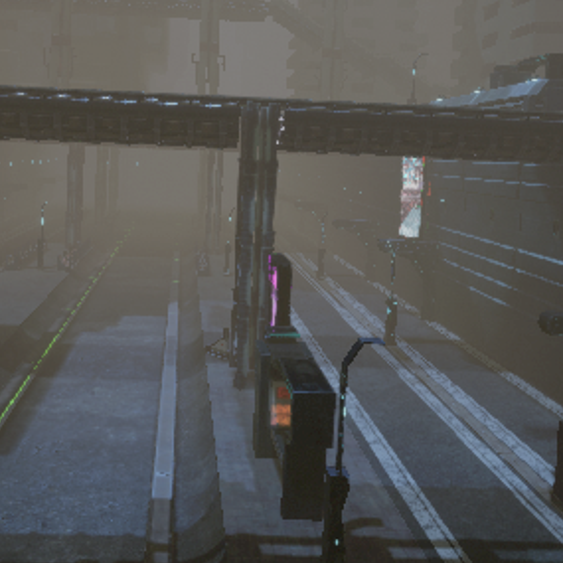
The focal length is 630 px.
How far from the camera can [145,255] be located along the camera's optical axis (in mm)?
64908

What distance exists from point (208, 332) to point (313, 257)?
2961 cm

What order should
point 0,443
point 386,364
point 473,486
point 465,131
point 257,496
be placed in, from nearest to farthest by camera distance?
point 257,496 < point 473,486 < point 0,443 < point 465,131 < point 386,364

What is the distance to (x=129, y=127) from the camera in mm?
24281

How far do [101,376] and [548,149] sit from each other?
73.7 feet

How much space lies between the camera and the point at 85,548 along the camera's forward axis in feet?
59.9

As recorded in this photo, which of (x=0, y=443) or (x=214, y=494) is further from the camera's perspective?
(x=0, y=443)

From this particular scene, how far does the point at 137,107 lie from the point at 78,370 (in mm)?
14057

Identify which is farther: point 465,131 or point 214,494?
point 465,131

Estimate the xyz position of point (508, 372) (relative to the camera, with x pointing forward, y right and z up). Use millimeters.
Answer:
(33078, 10594, -3940)

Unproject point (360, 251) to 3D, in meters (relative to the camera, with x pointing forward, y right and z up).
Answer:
(58.50, 6.77, 3.14)

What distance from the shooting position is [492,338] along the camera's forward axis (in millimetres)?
35067

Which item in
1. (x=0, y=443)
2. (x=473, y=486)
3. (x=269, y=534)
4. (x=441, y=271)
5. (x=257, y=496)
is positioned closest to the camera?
(x=269, y=534)

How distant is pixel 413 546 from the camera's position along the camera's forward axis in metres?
18.2

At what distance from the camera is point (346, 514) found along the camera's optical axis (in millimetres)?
19290

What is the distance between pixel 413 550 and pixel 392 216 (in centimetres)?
3388

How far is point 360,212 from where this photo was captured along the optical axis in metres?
57.7

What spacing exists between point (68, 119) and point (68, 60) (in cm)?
4705

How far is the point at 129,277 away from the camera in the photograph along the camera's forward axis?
176 feet

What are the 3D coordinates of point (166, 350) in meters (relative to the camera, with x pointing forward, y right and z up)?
(33.06, -6.06, -3.32)

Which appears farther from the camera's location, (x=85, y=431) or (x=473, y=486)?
(x=85, y=431)

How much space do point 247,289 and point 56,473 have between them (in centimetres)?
999

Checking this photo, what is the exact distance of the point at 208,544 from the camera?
18.3m
